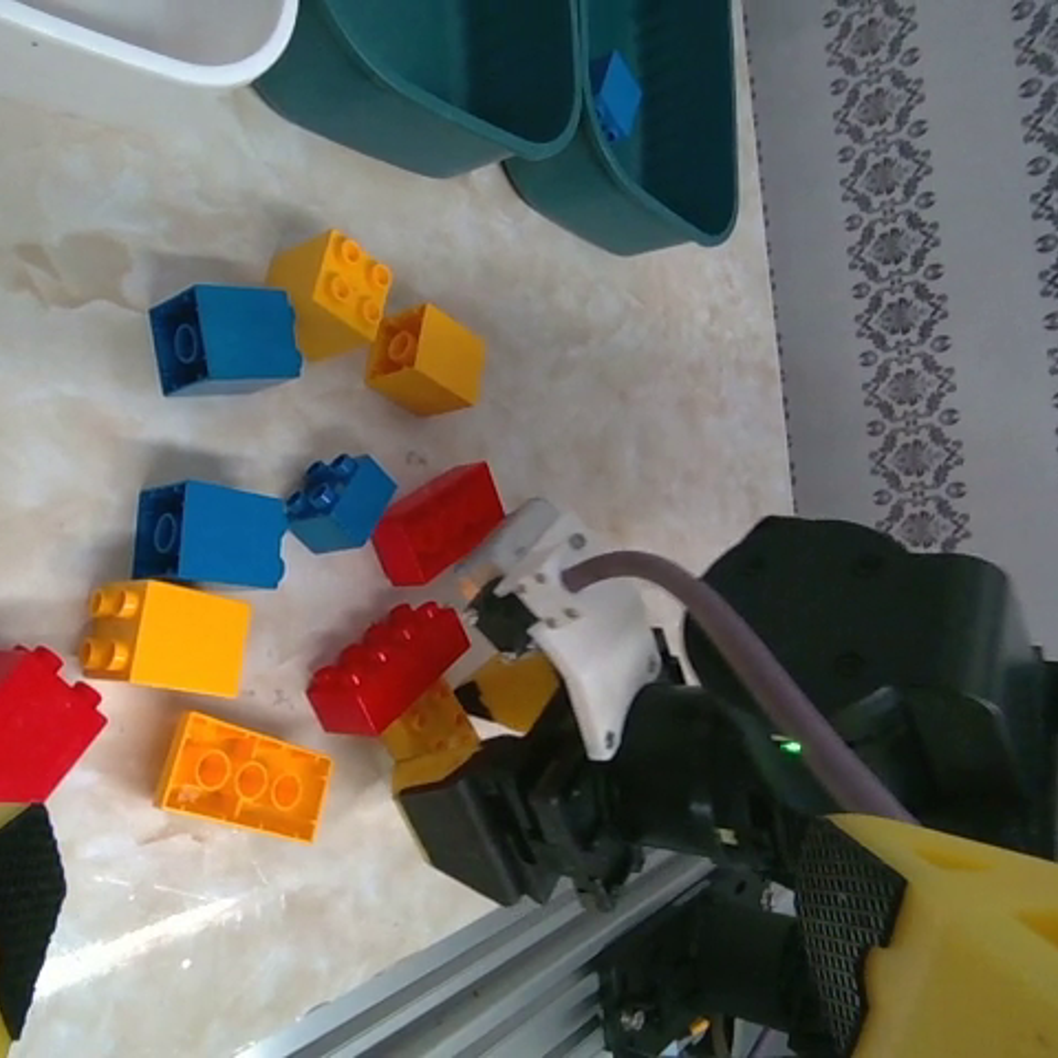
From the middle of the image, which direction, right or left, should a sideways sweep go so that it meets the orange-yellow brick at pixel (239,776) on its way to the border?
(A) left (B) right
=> A
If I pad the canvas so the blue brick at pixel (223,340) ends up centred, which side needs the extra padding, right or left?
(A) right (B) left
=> B
